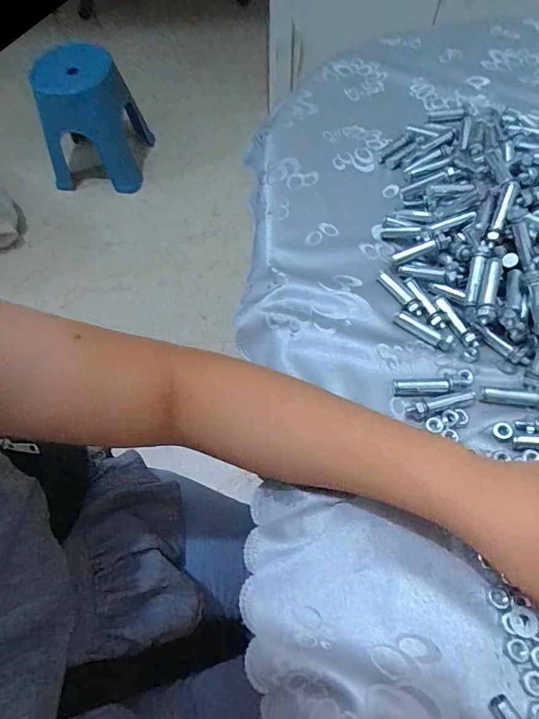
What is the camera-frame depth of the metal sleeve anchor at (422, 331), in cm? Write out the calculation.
Edges: (395, 315), (449, 348)
Real size across the view ≈ 5.3 cm
Size in pixels = √((449 - 395)² + (348 - 315)²) = 63 px
Focal length ≈ 440 px
Depth = focal length × real size / size in pixels = 440 × 5.3 / 63 = 37.0 cm
